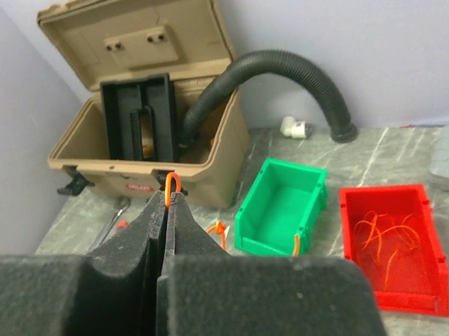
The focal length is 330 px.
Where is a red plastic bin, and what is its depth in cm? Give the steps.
Location: (399, 260)
Edges: (390, 186), (400, 310)
Size in pixels = √((400 − 390)² + (310 − 186)²) = 124 px
Real size ≈ 18.1 cm
Depth = focal length × real size / size in pixels = 330 × 18.1 / 124 = 48.2 cm
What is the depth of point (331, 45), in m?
0.60
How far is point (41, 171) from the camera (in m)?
0.93
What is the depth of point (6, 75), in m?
0.84
